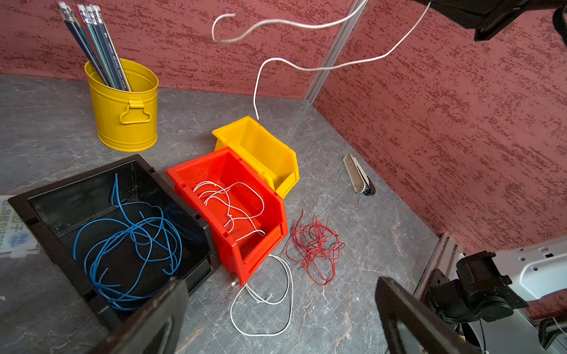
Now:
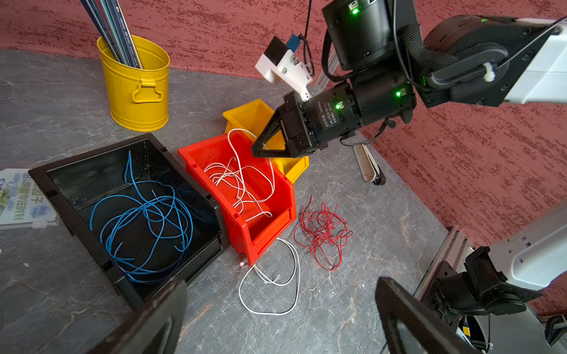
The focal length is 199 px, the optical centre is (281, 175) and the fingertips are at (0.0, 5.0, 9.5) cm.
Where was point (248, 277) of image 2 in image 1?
[240, 297]
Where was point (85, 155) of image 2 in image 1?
[70, 179]
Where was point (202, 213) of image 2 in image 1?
[191, 233]
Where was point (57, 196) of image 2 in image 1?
[37, 224]
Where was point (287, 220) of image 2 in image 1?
[279, 236]
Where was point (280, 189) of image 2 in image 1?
[270, 204]
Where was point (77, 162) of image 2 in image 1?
[61, 187]
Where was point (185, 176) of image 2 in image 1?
[173, 197]
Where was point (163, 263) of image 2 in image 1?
[150, 288]
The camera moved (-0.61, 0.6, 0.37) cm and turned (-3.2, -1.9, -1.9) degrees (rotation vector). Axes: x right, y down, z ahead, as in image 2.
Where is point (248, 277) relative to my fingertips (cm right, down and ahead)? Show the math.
Same point in image 1: (240, 297)
Lens distortion: small
Corrected for the turn = (240, 297) rotated by (3.2, 1.9, 1.9) degrees = (244, 280)
Parallax in x = 244 - 248 = -4 px, too small to triangulate
Estimated depth: about 29.8 cm
Right of the camera: about -4.9 cm
Down from the camera: about 14.3 cm
From the fingertips = (right, down, depth) - fingertips = (-4.9, 14.3, 29.8) - (0.0, 5.0, 9.5) = (-4.9, 9.3, 20.3) cm
Between the fingers? no
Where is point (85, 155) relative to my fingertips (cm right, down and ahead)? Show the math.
Same point in image 1: (70, 179)
Lens distortion: small
Corrected for the turn = (70, 179) rotated by (3.2, 1.9, 1.9) degrees = (83, 161)
Parallax in y = 161 - 155 = 6 px, too small to triangulate
Estimated depth: about 22.5 cm
Right of the camera: about -22.2 cm
Down from the camera: about -2.1 cm
From the fingertips = (right, down, depth) - fingertips = (-22.2, -2.1, 22.5) - (0.0, 5.0, 9.5) = (-22.2, -7.1, 13.0) cm
Between the fingers? no
